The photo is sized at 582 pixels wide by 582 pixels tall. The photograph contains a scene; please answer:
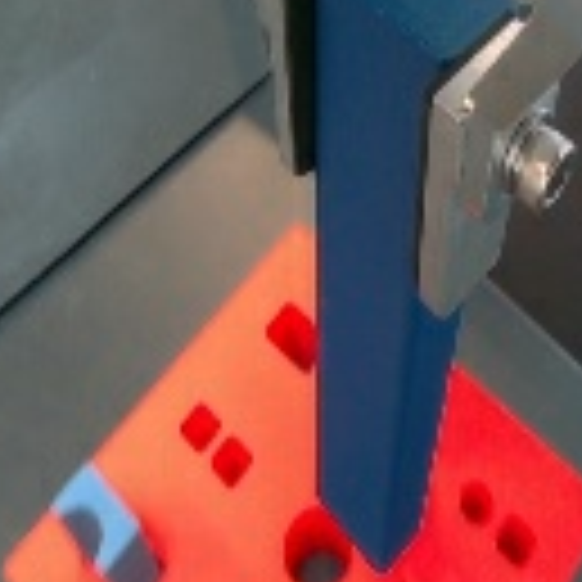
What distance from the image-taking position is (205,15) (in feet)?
1.88

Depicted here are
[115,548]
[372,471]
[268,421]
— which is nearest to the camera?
[372,471]

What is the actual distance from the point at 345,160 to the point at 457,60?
0.122 ft

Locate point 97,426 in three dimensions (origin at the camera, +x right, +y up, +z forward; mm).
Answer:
(-124, -66, 465)

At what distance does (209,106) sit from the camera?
57.1 cm

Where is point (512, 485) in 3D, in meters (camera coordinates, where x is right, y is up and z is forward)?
(0.122, -0.080, 0.375)

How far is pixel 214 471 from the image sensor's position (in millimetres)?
396

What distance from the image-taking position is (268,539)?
1.218 ft

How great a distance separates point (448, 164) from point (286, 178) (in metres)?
0.43

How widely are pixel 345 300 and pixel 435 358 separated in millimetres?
27

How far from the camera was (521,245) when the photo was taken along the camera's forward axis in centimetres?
46.7

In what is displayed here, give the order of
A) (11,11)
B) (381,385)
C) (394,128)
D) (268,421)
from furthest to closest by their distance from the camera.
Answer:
(11,11) → (268,421) → (381,385) → (394,128)

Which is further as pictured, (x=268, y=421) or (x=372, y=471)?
(x=268, y=421)

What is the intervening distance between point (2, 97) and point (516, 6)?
459 mm

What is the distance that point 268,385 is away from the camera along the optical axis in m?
0.41

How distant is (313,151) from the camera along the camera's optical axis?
6.20 inches

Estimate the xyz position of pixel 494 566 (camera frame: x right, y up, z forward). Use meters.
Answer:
(0.106, -0.108, 0.356)

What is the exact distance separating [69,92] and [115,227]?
0.258 ft

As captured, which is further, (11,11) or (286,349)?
(11,11)

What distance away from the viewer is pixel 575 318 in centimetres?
45.3

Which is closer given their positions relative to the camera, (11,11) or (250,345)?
(250,345)

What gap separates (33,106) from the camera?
0.52m

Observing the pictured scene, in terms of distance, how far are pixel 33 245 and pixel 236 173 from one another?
15.2 centimetres
